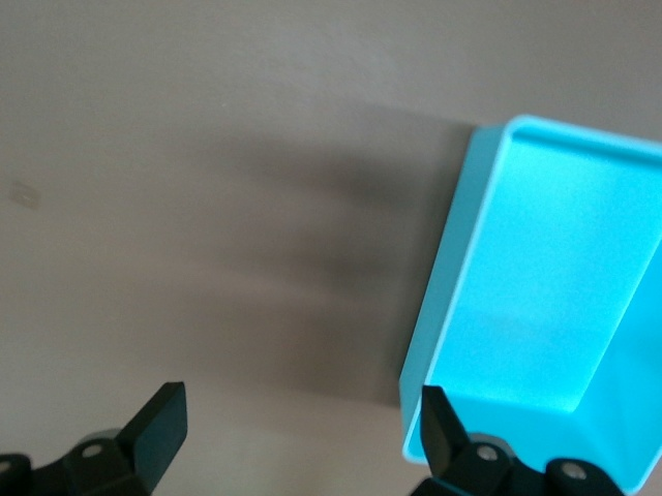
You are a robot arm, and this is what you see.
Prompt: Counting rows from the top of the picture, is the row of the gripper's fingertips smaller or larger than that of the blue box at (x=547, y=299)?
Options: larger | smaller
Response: larger

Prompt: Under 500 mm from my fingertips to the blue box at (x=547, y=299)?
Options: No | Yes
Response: Yes

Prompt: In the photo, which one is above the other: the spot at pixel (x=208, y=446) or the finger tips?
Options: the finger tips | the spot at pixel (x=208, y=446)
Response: the finger tips

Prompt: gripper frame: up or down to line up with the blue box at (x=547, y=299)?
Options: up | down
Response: down

